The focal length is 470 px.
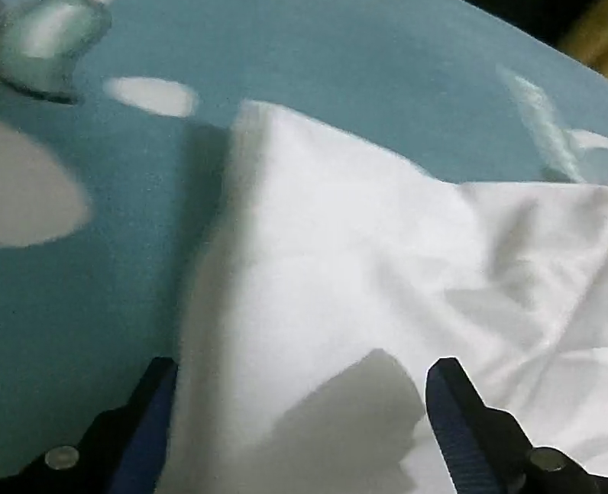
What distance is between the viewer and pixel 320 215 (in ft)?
0.457

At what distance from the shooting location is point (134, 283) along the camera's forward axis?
13.3 cm

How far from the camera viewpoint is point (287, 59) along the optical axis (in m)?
0.232

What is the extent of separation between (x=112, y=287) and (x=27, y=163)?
56mm

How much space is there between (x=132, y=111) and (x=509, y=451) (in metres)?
0.168

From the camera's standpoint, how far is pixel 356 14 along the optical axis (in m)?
0.298

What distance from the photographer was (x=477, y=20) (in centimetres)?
40.5

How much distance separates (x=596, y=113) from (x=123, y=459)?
0.491 meters

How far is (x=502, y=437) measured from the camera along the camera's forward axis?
0.081 metres

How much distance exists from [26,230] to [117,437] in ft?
0.261

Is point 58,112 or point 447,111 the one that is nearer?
point 58,112

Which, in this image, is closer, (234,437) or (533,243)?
(234,437)

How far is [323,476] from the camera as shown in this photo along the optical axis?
4.12 inches

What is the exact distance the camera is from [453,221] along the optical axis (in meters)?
0.162

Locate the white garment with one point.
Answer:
[465, 354]

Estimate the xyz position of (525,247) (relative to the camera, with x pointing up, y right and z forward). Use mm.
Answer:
(0, 82, 163)

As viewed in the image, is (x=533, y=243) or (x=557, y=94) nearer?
(x=533, y=243)

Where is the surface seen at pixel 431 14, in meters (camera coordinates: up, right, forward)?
(0.198, 0.108, 0.358)
